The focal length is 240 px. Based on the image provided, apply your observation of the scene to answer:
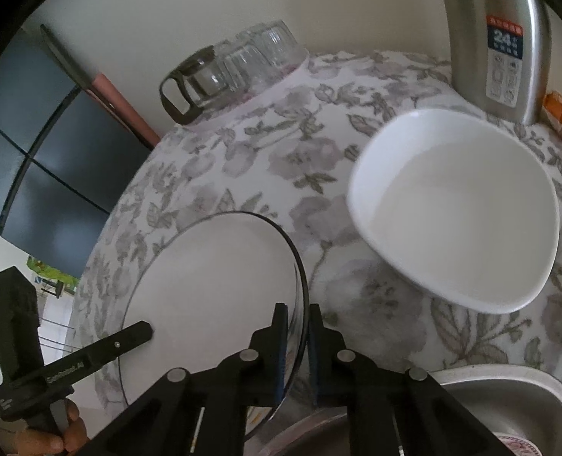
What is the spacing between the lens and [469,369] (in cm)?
6.6

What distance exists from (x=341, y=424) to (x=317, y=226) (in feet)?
0.44

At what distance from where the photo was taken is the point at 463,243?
121mm

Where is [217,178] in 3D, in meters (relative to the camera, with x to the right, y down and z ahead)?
(-0.074, -0.058, 0.263)

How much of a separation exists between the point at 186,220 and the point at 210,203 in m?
0.04

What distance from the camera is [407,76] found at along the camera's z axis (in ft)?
0.74

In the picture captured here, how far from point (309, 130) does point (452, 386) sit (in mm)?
250

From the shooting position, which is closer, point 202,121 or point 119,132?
point 202,121

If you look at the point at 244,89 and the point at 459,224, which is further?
the point at 244,89

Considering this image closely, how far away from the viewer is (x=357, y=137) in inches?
8.04

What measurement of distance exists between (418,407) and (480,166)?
5.39 inches

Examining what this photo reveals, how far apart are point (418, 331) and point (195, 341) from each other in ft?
0.53

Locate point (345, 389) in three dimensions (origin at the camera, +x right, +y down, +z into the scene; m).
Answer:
(0.020, 0.050, 0.059)

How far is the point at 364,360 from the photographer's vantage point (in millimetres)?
67

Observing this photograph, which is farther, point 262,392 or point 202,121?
point 202,121

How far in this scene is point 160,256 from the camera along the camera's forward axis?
0.21 metres

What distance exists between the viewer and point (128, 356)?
0.504 ft

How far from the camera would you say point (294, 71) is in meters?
0.31

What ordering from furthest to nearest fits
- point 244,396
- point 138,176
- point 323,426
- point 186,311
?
point 138,176
point 186,311
point 323,426
point 244,396

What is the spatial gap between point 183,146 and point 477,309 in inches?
16.52

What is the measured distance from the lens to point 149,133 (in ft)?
3.82

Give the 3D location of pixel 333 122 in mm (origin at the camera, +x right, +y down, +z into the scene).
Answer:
(54, -113, 229)

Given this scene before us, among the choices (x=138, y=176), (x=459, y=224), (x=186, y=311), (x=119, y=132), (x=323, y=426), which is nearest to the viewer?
(x=323, y=426)
